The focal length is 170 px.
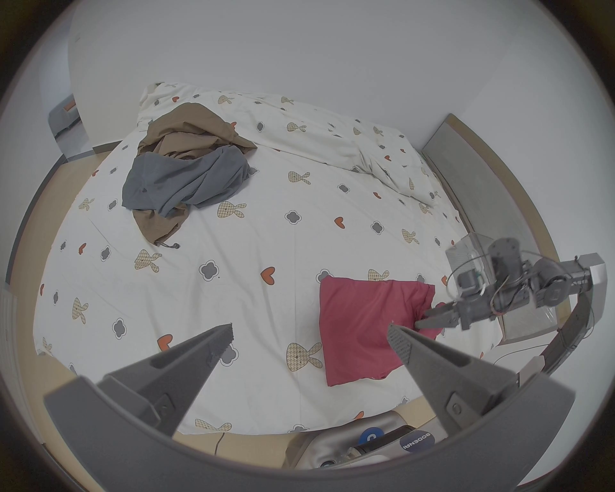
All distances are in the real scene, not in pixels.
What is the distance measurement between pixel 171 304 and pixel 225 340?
32.8cm

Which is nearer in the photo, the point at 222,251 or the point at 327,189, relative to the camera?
the point at 222,251

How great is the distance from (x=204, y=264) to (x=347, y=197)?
0.495m

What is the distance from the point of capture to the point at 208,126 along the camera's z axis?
374 mm

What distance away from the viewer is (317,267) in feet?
1.379

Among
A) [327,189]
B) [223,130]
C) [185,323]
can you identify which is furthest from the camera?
[327,189]

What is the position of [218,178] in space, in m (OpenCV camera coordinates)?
(-0.235, -0.181, 0.387)

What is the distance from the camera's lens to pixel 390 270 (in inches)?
18.73

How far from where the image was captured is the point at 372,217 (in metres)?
0.560

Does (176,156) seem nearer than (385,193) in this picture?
Yes

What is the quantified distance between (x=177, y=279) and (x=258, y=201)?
11.71 inches

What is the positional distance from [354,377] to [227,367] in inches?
9.87

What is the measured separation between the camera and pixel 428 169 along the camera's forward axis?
0.993 m

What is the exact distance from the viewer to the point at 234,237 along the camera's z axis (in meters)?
0.401

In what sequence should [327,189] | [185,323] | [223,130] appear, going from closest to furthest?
1. [185,323]
2. [223,130]
3. [327,189]

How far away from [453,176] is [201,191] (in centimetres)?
140.2

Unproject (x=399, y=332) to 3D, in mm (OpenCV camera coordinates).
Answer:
(49, 45, 75)

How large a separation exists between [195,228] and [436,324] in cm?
59.4

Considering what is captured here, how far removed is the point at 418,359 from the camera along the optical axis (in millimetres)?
56

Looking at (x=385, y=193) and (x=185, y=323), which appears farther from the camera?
(x=385, y=193)

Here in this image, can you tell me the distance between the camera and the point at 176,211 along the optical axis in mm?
367

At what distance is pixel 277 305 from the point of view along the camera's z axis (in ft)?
1.159

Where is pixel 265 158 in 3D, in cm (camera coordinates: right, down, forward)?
(-15.8, -33.3, 57.2)
